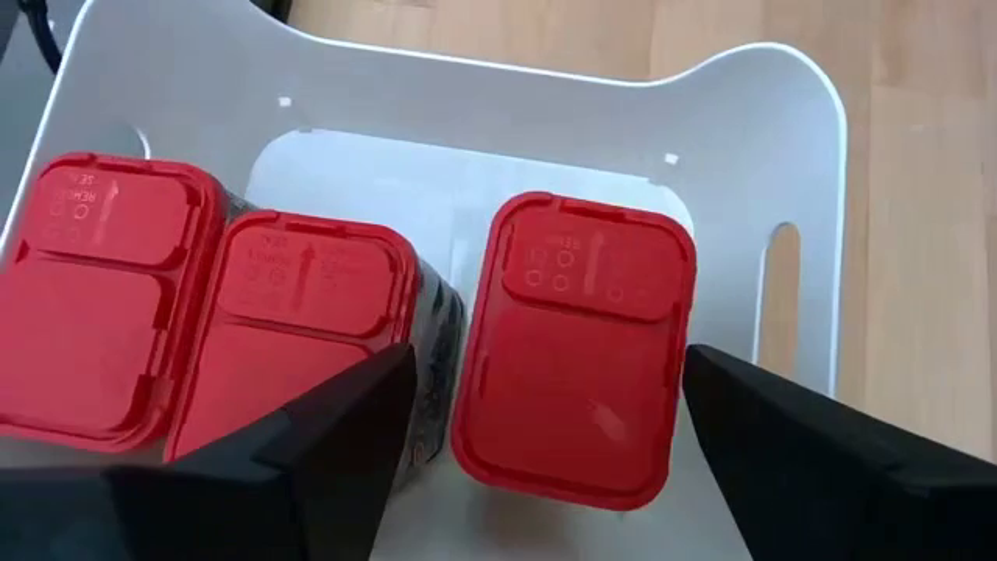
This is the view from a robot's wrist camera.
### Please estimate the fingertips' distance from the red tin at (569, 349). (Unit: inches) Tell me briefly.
From the end effector fingertips to the red tin at (569, 349) it is 0.3in.

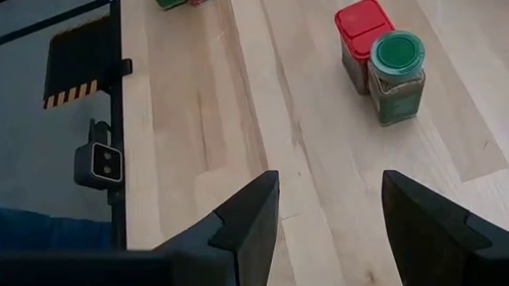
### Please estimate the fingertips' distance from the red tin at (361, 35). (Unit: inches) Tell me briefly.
From the end effector fingertips to the red tin at (361, 35) it is 9.4in.

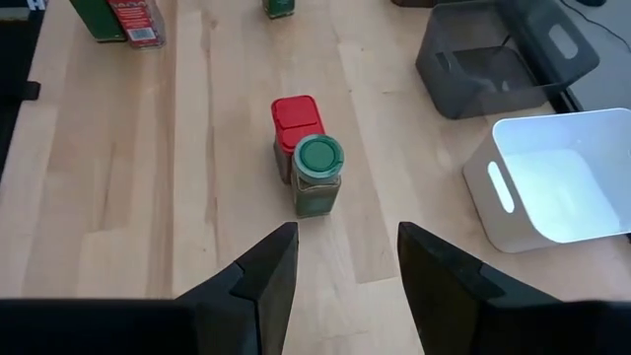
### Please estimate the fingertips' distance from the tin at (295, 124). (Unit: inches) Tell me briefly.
From the end effector fingertips to the tin at (295, 124) it is 8.9in.

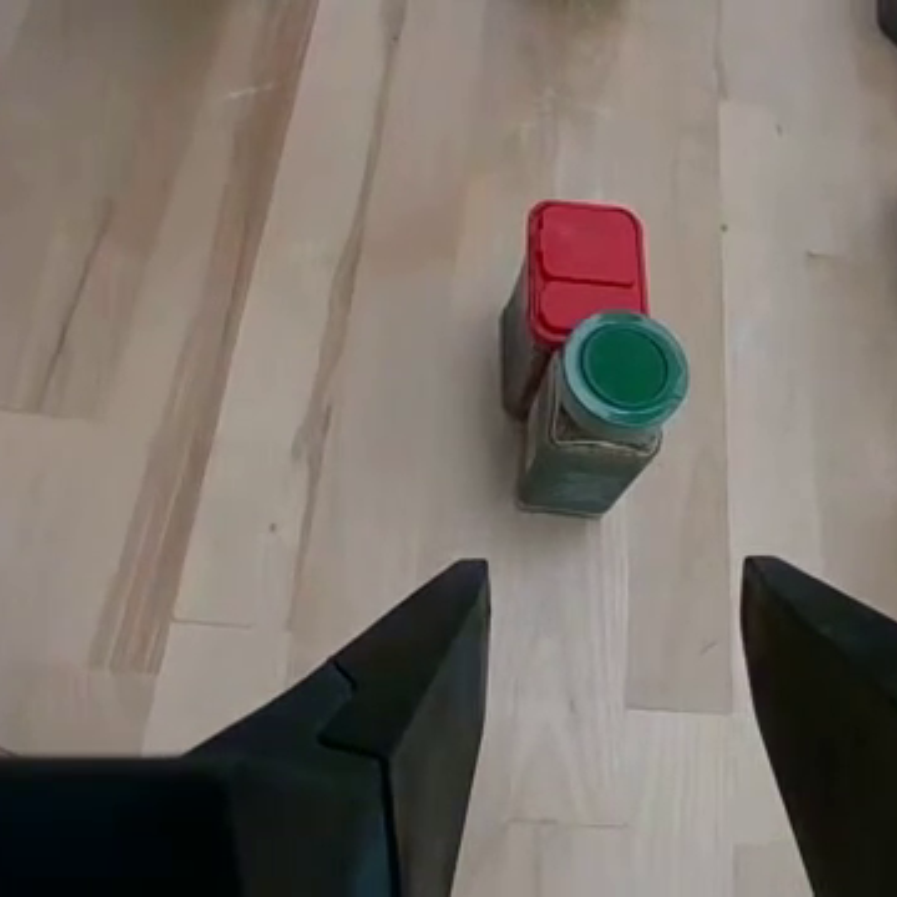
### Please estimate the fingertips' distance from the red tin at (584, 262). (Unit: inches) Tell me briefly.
From the end effector fingertips to the red tin at (584, 262) it is 9.0in.

